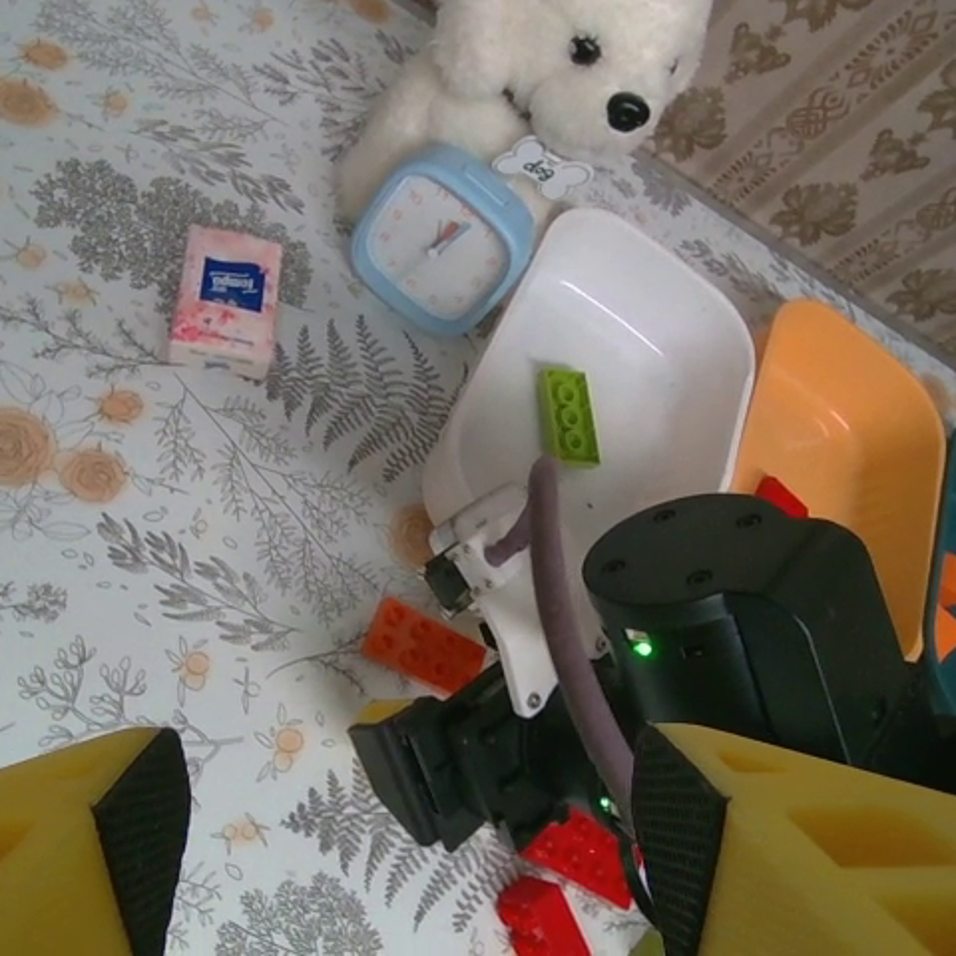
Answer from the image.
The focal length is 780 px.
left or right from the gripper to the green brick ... Right.
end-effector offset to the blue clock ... 2.1 centimeters right, 0.3 centimeters up and 37.9 centimeters forward.
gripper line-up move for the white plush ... 6.0 centimeters right and 9.1 centimeters up.
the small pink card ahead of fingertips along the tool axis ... 33.3 centimeters.
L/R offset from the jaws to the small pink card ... 9.2 centimeters left.
